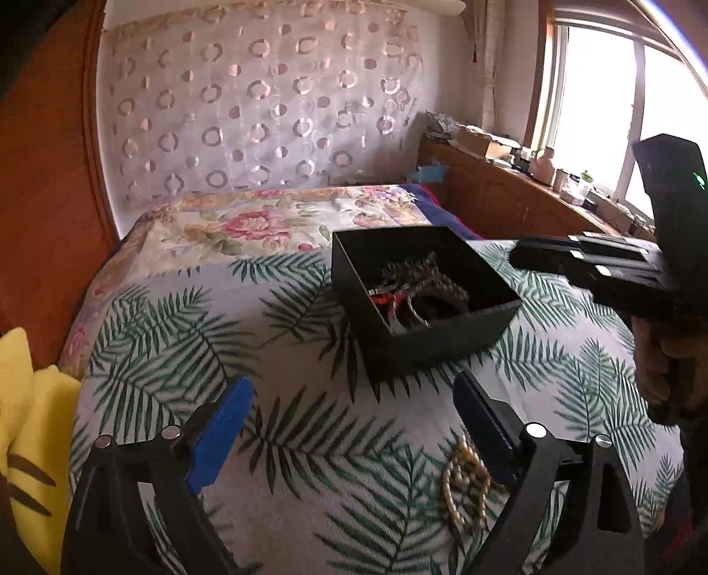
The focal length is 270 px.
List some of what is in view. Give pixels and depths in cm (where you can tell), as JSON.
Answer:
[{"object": "open square black box", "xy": [443, 340], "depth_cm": 17.9}, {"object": "floral quilt", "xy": [266, 229], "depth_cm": 92.9}, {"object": "pale beaded pearl-like bracelet", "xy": [464, 486]}]

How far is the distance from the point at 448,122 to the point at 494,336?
2.12 meters

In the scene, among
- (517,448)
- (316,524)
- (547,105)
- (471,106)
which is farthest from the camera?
(471,106)

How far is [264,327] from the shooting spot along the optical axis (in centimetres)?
22.5

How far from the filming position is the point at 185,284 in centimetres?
25.7

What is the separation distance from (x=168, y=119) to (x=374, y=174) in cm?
163.3

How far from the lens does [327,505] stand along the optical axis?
0.414 ft

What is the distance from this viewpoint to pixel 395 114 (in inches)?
66.92

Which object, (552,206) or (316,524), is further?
(552,206)

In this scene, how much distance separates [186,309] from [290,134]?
6.039ft

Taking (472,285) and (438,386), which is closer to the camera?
(438,386)

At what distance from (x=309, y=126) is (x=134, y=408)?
78.02 inches

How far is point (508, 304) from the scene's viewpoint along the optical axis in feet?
0.61

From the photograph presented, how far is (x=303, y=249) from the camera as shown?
0.83 meters

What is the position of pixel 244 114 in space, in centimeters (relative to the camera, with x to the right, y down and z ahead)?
(-73.1, -125.0, 140.2)

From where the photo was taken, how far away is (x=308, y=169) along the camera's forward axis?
6.034 ft

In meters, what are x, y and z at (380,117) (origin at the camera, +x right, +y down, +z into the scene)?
(0.203, -1.374, 1.693)

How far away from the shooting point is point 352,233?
0.25m
